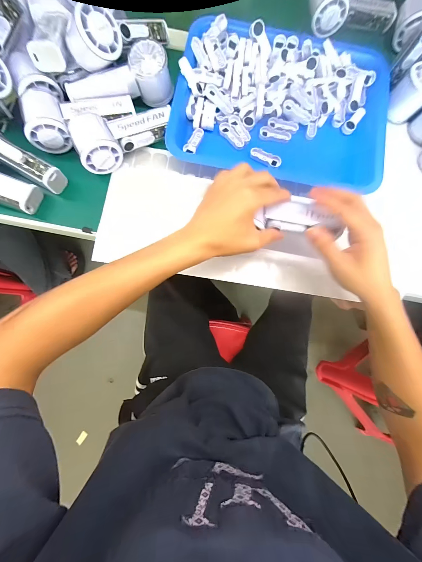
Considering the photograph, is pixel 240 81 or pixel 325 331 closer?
pixel 240 81

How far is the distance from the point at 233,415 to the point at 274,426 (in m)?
0.07

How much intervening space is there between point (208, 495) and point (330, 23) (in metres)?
0.71

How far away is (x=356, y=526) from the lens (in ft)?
0.80

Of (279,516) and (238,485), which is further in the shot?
(238,485)

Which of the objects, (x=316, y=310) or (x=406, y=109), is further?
(x=316, y=310)

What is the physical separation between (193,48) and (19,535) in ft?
1.86

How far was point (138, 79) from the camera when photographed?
0.33 meters

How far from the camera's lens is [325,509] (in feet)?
0.88

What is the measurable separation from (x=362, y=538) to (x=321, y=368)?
860mm

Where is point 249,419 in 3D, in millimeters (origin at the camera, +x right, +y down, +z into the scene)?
(68, 241, 395)

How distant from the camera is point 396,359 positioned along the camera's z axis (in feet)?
0.92

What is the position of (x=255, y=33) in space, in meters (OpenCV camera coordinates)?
(0.070, -0.389, 0.357)

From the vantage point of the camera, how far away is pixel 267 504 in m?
0.23

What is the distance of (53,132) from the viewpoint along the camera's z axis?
317mm

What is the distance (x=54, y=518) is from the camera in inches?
6.42

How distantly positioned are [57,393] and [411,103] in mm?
838

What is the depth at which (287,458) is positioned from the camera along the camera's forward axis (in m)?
0.34

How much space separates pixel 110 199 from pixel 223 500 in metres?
0.40

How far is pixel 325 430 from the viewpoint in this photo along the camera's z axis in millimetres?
894

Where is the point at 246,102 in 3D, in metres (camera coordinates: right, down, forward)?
(0.055, -0.282, 0.358)

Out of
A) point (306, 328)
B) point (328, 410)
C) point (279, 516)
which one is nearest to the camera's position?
point (279, 516)

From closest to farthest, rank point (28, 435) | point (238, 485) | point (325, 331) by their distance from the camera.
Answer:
point (28, 435), point (238, 485), point (325, 331)
